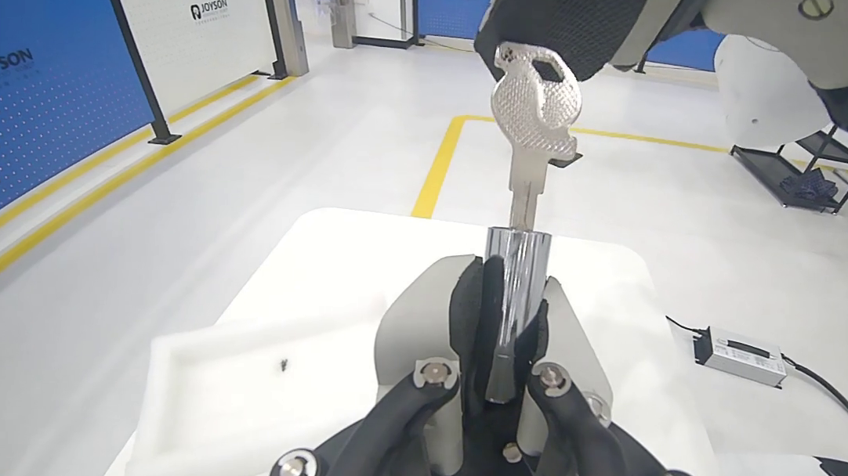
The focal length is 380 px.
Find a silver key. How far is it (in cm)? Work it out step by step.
Pixel: (534, 109)
Endpoints: (526, 228), (540, 48)
Size in the image = √((540 − 526)² + (228 − 48)²) = 181 px
Actual size ≈ 4.8 cm
Distance = focal length × actual size / size in the image = 380 × 4.8 / 181 = 10.1 cm
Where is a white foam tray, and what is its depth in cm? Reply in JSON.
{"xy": [224, 409], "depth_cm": 37.0}
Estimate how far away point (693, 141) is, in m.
2.912
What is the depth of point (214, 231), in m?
1.621
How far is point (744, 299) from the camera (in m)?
1.566
